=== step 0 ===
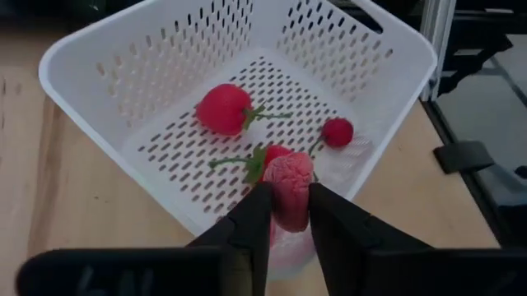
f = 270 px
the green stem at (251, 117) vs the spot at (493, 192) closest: The green stem at (251, 117).
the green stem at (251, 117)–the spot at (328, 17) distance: 10.3 cm.
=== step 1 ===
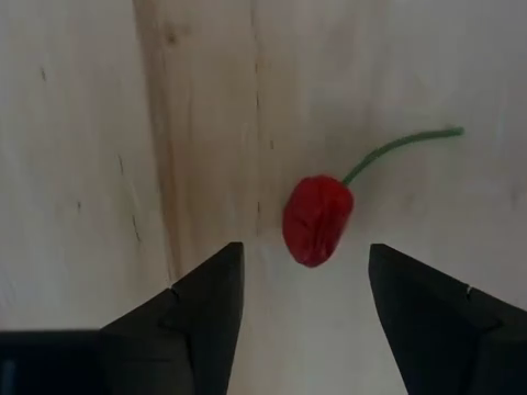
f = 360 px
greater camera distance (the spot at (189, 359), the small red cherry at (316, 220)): The small red cherry at (316, 220).
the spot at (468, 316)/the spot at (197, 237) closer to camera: The spot at (468, 316).
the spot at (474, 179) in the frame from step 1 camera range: 12.0 cm.
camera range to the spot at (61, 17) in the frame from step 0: 23.4 cm.
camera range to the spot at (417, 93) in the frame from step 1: 11.2 cm.
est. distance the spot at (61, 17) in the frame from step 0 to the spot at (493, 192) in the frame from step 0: 42.4 cm.
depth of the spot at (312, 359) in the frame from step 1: 14.1 cm.
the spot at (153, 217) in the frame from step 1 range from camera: 12.4 cm.
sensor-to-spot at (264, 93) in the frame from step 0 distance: 24.7 cm.
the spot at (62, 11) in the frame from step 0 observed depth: 23.1 cm.
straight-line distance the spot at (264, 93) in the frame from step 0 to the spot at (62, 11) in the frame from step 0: 19.0 cm.
